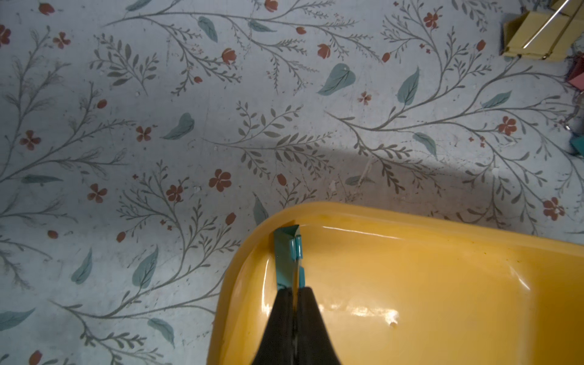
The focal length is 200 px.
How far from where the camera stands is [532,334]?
15.8 cm

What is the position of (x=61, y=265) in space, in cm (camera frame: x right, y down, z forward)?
(-17.2, 5.9, 15.3)

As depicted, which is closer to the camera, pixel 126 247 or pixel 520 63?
pixel 126 247

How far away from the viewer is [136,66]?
162 mm

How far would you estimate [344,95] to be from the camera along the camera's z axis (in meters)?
0.168

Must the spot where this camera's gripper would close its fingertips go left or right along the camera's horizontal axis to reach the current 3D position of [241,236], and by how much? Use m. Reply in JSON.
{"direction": "left", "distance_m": 0.039}

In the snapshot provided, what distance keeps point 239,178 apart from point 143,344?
5.37 inches

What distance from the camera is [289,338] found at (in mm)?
67

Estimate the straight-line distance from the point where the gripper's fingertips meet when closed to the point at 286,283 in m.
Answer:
0.034

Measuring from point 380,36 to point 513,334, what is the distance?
247 mm

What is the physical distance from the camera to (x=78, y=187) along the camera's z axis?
0.511ft

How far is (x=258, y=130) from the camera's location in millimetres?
164

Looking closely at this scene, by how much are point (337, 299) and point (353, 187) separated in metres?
0.081

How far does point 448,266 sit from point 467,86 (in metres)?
0.141

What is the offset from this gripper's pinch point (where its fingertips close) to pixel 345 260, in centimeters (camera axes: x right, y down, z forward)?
(4.1, 0.6, 6.1)

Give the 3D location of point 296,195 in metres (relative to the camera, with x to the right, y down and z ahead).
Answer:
(0.004, 0.010, 0.163)

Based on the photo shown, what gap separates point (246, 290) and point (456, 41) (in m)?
0.255

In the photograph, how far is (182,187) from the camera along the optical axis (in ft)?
0.523

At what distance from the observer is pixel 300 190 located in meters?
0.163

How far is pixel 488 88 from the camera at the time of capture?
0.571 feet

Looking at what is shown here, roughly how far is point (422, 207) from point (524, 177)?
0.093m

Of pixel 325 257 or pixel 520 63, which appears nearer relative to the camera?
pixel 325 257

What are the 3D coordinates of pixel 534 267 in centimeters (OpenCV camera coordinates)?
(19.0, 6.3, 16.0)

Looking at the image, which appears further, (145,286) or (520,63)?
(520,63)

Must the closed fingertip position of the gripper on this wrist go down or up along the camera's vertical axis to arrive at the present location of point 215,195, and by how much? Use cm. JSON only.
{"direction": "up", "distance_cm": 4.1}
